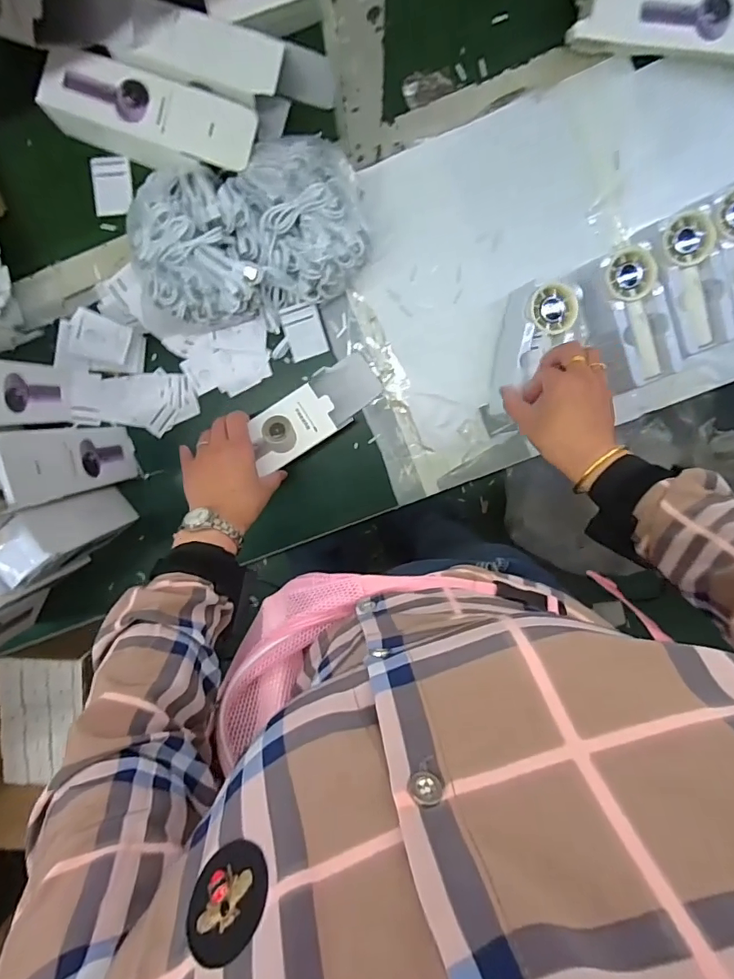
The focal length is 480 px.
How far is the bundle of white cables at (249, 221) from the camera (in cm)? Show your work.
Opposite edges: (127, 235), (369, 235)
Real span ≈ 28.5 cm
Span in pixels = 369 − 127 = 242 px
Distance = focal length × real span ÷ span in pixels = 480 × 28.5 ÷ 242 = 56.5 cm
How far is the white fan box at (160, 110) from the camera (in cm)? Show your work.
Opposite edges: (40, 81), (250, 155)
Real span ≈ 25.8 cm
Span in pixels = √((250 − 40)² + (155 − 81)²) = 223 px
Distance = focal length × real span ÷ span in pixels = 480 × 25.8 ÷ 223 = 55.5 cm
